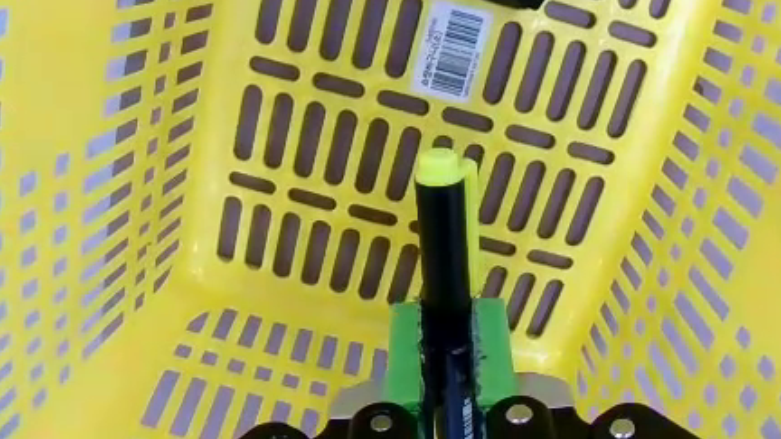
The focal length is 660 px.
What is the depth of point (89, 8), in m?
0.16
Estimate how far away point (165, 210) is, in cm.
25.8
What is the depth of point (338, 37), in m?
0.26
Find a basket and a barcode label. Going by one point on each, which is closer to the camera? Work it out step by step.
Basket: pixel (127, 121), depth ≈ 20.7 cm
Barcode label: pixel (458, 29), depth ≈ 25.6 cm
Comparison: 20.7 < 25.6
Answer: basket
